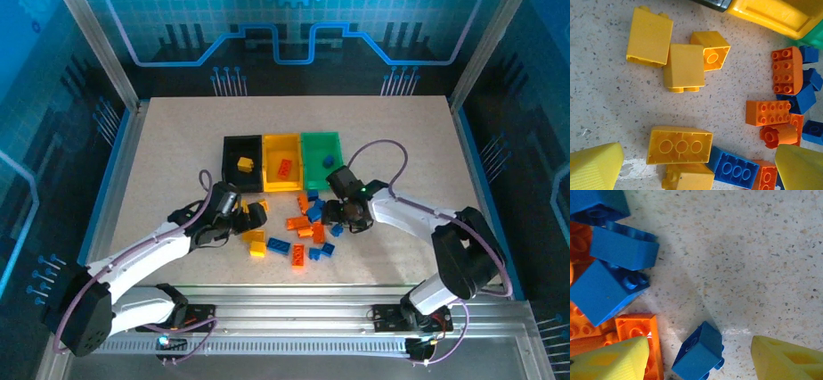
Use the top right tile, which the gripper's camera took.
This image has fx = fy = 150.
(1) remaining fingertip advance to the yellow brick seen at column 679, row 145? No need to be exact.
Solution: 0.04 meters
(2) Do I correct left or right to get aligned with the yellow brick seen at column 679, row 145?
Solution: left
